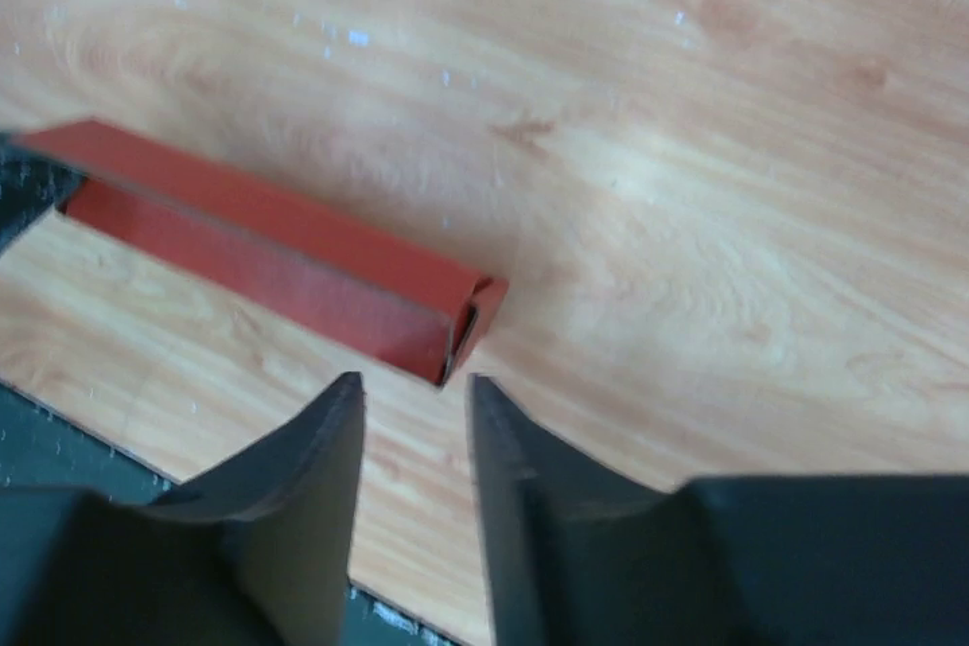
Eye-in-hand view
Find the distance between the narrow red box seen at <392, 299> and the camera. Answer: About 14.1 centimetres
